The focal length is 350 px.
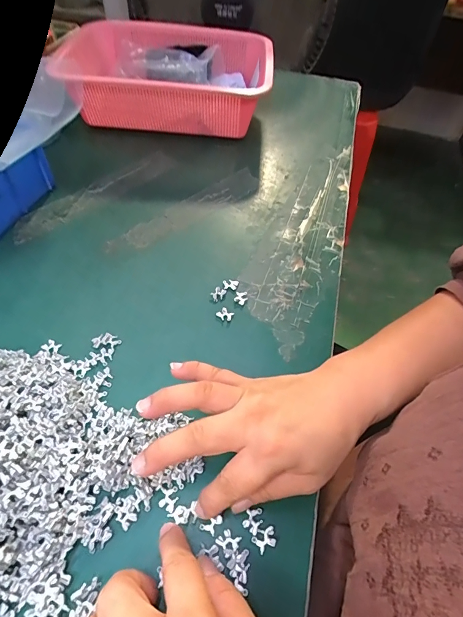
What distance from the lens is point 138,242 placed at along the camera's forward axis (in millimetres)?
394

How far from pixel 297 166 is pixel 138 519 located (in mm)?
452

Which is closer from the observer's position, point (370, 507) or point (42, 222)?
point (370, 507)

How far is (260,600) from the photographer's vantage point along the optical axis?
8.54 inches

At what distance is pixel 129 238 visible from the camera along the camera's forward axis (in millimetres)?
398

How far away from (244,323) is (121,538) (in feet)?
0.635

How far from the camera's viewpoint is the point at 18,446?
0.233 meters

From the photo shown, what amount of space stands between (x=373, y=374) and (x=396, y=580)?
0.120 m

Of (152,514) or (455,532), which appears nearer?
(455,532)

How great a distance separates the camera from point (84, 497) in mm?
240

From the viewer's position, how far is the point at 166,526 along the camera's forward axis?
23.3 centimetres

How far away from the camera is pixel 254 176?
47.8cm

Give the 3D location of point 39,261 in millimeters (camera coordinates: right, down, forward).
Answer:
(-201, -49, 370)

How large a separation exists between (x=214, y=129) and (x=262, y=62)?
121mm

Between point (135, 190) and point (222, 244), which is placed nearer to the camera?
point (222, 244)

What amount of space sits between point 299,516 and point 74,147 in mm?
526

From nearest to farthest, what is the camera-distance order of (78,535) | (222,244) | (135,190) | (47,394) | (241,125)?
(78,535) → (47,394) → (222,244) → (135,190) → (241,125)

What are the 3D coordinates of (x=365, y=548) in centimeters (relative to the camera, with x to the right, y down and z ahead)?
(7.3, 13.1, 19.2)

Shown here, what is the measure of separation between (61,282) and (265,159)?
32.5 cm

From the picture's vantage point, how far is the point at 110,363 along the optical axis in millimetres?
305

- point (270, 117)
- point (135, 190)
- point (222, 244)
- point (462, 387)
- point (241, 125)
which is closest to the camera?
point (462, 387)

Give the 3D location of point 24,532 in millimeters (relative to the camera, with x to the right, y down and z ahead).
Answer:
(-130, 141, 222)

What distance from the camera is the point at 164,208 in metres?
0.429
